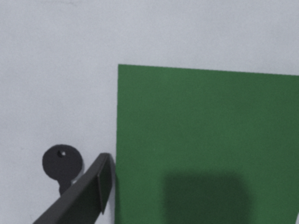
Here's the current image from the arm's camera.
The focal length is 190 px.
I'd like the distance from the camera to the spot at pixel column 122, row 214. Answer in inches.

4.0 inches.

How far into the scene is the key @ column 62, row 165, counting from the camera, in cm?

9.5 centimetres.

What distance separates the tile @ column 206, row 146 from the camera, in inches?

3.6 inches.

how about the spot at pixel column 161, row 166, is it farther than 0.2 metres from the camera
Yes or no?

No.

